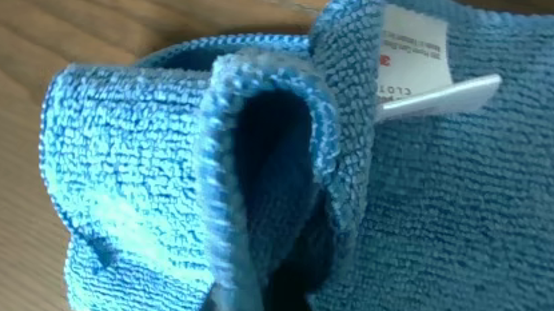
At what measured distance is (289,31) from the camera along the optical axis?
0.465 ft

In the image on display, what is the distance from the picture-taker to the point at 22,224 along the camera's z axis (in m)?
0.183

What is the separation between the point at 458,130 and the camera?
0.120 meters

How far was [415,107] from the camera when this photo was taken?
11.3 cm

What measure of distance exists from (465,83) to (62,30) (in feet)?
0.489

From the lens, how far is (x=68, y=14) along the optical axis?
166 millimetres

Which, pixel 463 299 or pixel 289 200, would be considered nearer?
pixel 289 200

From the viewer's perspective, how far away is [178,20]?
152 mm

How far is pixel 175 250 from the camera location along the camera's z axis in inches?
4.60

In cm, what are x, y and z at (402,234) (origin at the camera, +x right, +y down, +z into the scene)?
(3.5, 2.2, 12.4)

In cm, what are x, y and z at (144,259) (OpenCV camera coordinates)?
(-4.1, 3.2, 13.2)

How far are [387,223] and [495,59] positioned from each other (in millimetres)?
53

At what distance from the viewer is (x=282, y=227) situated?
0.088 meters

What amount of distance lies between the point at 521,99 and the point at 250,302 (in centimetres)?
9.1

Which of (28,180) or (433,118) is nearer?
(433,118)

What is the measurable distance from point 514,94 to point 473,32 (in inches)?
0.78

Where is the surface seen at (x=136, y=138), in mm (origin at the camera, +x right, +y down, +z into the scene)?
(-35, -4, 105)

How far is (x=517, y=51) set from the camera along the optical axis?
0.118 meters

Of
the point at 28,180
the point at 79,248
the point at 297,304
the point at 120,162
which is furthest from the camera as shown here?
the point at 28,180

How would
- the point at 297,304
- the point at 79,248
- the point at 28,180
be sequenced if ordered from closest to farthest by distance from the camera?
1. the point at 297,304
2. the point at 79,248
3. the point at 28,180

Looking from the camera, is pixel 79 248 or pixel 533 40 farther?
pixel 79 248

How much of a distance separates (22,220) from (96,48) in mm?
84

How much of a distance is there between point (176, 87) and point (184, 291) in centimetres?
6.9
